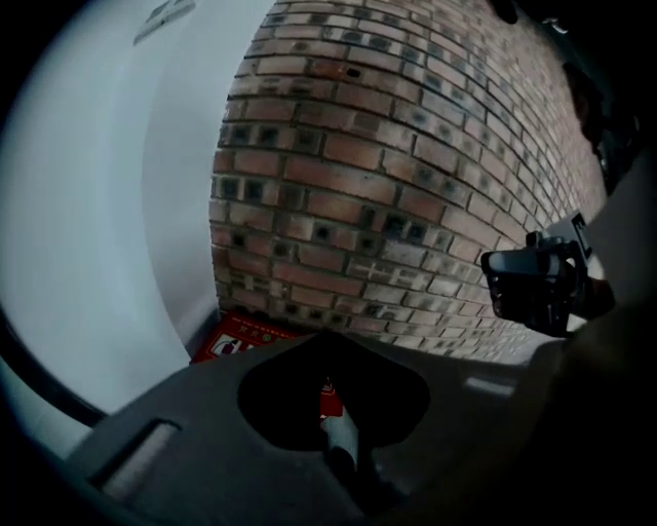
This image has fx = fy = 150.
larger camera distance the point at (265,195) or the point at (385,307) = the point at (385,307)
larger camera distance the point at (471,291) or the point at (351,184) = the point at (471,291)
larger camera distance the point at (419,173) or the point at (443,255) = the point at (443,255)
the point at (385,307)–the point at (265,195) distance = 42.1 cm
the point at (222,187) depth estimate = 29.8 cm
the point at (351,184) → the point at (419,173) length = 15.1 cm
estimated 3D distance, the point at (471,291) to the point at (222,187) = 76.4 cm
